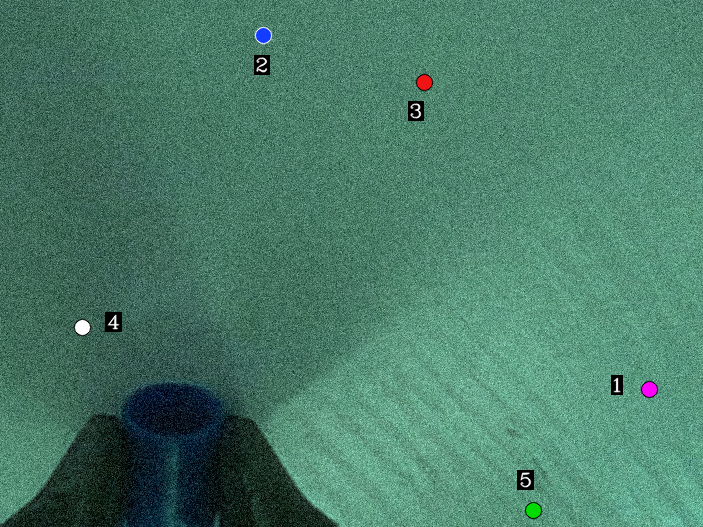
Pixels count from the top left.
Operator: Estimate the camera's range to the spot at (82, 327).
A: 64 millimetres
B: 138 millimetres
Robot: B: 138 millimetres
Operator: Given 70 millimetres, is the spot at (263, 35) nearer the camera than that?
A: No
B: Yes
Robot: A: No
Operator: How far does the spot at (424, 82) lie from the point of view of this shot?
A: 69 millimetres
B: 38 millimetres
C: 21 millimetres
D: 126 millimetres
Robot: D: 126 millimetres
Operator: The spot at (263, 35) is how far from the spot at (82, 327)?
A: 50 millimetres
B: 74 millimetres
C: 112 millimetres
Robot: A: 50 millimetres
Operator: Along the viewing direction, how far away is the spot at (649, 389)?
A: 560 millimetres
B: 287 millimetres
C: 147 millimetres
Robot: C: 147 millimetres
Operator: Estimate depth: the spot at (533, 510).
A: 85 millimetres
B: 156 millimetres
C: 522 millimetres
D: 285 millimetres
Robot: B: 156 millimetres
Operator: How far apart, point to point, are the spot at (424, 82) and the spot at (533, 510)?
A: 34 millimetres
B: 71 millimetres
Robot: B: 71 millimetres
